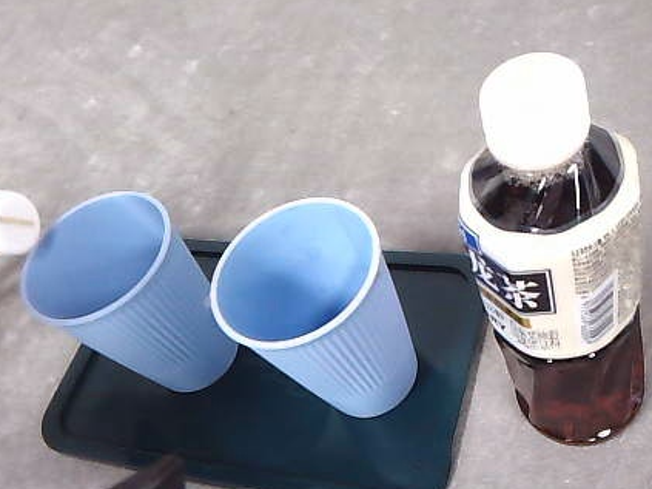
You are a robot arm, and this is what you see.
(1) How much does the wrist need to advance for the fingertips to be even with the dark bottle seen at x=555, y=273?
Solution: approximately 108 millimetres
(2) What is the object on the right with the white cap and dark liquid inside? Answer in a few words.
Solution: A plastic drink bottle
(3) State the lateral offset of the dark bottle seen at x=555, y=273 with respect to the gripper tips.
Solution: right 43 millimetres
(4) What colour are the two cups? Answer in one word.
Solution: Blue
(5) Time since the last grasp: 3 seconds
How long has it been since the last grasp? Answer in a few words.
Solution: 3 seconds
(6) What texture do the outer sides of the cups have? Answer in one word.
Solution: Ribbed
